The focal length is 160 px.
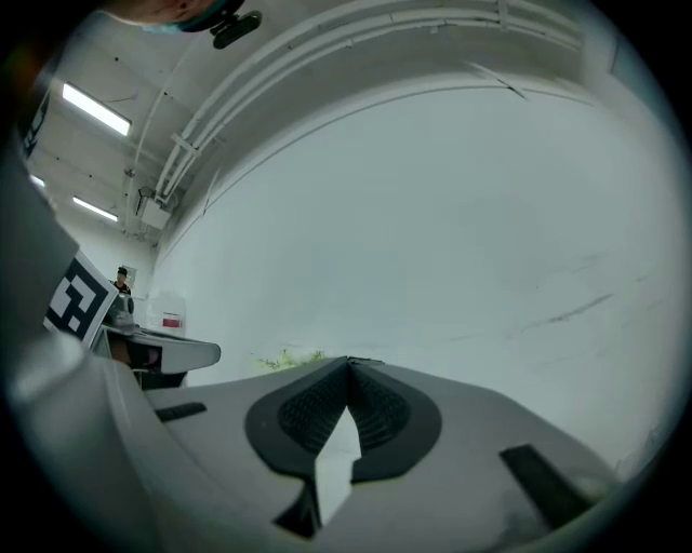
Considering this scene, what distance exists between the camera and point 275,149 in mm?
991

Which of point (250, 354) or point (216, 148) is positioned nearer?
point (250, 354)

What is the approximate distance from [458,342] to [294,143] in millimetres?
1339

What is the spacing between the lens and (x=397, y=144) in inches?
21.51

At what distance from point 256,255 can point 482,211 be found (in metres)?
0.875

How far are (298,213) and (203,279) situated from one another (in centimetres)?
89.2

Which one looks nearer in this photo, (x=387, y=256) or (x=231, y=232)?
(x=387, y=256)

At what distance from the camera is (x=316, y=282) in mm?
523

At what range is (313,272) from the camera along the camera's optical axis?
21.20 inches

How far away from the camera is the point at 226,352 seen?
0.647m

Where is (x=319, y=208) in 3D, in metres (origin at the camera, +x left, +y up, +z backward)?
(0.108, 0.259, -0.610)

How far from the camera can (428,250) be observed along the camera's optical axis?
406 millimetres

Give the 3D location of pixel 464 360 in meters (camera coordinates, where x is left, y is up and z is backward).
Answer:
(-0.270, -0.197, -0.304)

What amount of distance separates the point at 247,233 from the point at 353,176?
628 millimetres

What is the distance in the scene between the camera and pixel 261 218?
0.775m

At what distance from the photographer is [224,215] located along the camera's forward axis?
1.031 m

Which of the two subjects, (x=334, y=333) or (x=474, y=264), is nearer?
(x=474, y=264)
